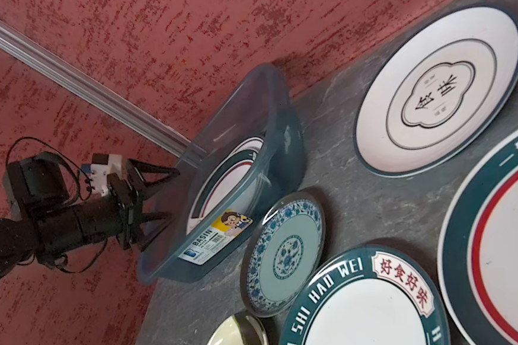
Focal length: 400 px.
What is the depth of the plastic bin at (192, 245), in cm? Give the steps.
Actual span ≈ 32.9 cm
Edge pixels: (146, 283), (292, 107)
Span in the image = √((292 - 146)² + (283 - 107)²) = 229 px
Depth = focal length · actual span / span in the image = 400 · 32.9 / 229 = 57.5 cm
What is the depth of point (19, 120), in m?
0.785
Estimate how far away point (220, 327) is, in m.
0.515
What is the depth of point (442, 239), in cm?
31.0
